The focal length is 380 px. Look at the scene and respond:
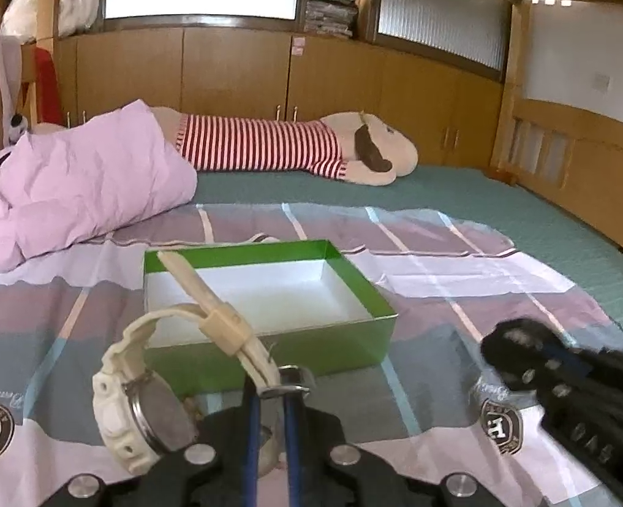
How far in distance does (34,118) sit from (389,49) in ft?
4.305

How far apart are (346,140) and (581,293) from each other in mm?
818

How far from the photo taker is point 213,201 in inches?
34.43

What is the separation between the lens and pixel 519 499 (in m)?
0.275

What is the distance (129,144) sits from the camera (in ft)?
2.387

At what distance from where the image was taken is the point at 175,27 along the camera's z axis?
106.9cm

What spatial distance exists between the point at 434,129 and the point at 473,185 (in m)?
0.335

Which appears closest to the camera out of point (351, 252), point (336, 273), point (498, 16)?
point (336, 273)

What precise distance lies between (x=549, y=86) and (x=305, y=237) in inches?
56.57

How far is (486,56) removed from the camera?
1.497 metres

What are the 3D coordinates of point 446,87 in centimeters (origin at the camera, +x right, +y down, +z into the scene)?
(60.4, -73.0, 146.7)

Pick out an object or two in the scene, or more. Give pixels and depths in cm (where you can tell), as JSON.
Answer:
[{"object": "striped plush toy", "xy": [300, 148], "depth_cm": 115.3}, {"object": "open green box", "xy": [269, 301], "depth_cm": 53.0}, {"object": "cream wristwatch", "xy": [141, 400]}, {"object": "pink pillow", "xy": [67, 185], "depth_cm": 59.0}]

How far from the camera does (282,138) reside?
114.6 centimetres

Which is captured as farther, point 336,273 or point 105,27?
point 105,27

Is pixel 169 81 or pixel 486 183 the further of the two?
pixel 486 183

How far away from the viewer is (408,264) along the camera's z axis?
0.701m

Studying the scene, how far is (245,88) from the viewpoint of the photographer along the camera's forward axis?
124.7cm

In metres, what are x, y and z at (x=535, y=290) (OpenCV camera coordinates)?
(0.464, 0.064, 0.674)
